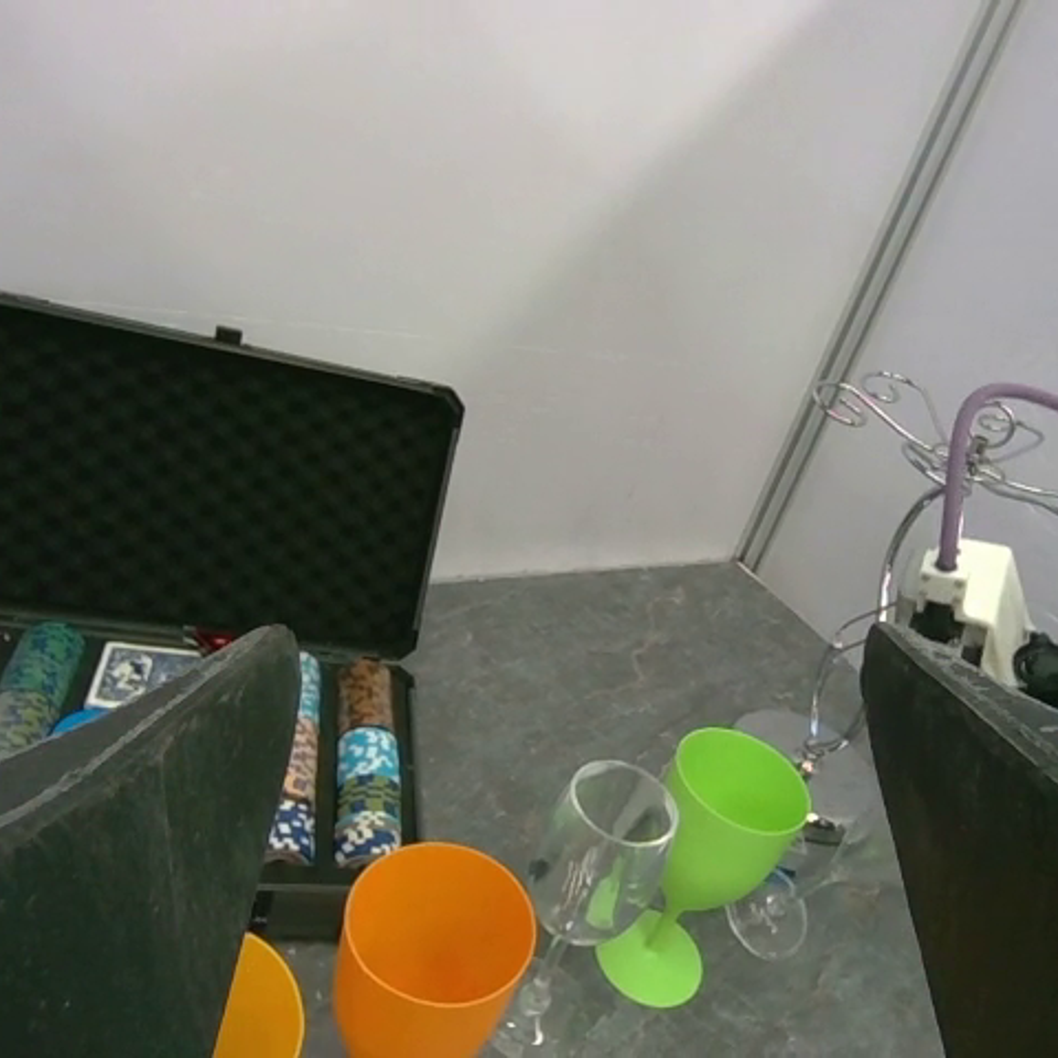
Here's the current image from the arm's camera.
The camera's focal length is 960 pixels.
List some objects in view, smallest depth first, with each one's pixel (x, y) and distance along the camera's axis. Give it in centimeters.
1. orange plastic cup: [437, 940], 45.3 cm
2. clear wine glass: [598, 862], 46.9 cm
3. poker chip: [360, 838], 55.7 cm
4. poker chip: [371, 792], 58.6 cm
5. green plastic goblet: [741, 803], 59.7 cm
6. poker chip: [360, 750], 61.6 cm
7. poker chip: [364, 686], 67.0 cm
8. clear wine glass: [772, 922], 68.7 cm

